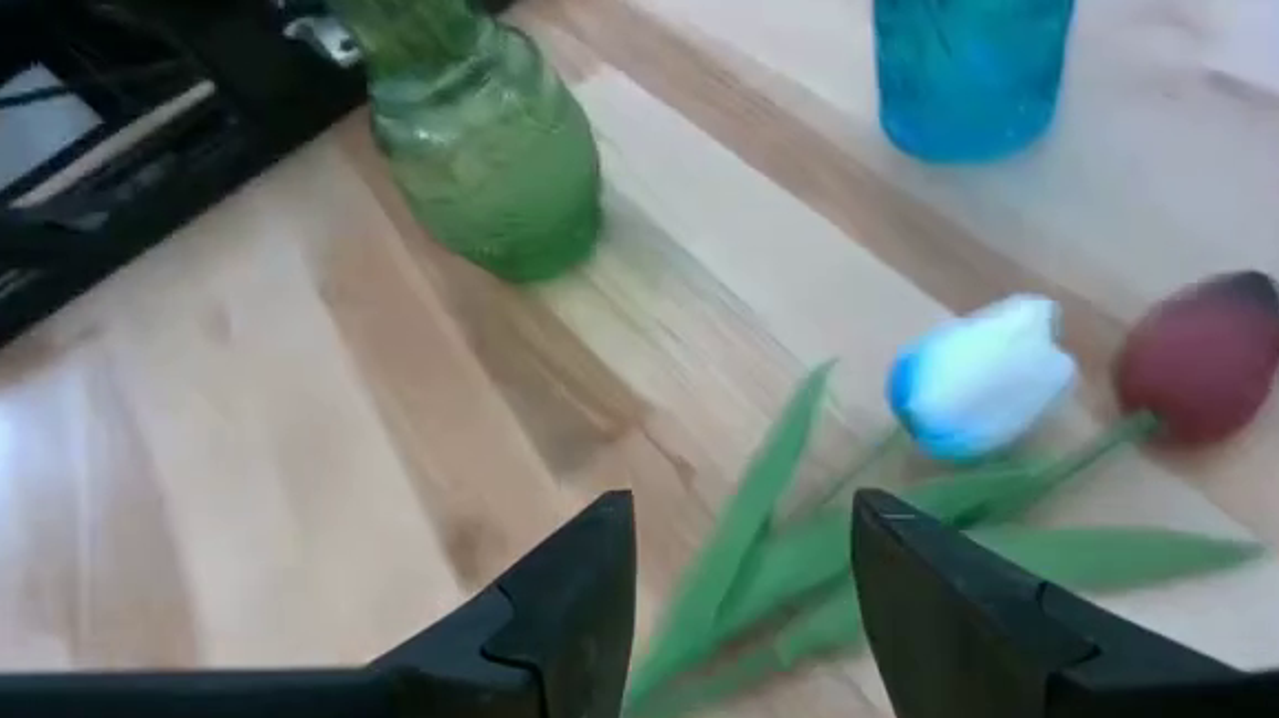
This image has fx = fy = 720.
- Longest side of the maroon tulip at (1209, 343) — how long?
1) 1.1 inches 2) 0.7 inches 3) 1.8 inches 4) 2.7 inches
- 3)
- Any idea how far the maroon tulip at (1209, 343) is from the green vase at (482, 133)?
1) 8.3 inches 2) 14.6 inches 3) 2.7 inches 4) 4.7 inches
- 1)
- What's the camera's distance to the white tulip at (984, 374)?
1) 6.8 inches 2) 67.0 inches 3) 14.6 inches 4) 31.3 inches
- 1)
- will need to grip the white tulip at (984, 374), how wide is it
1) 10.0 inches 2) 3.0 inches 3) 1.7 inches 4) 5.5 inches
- 3)
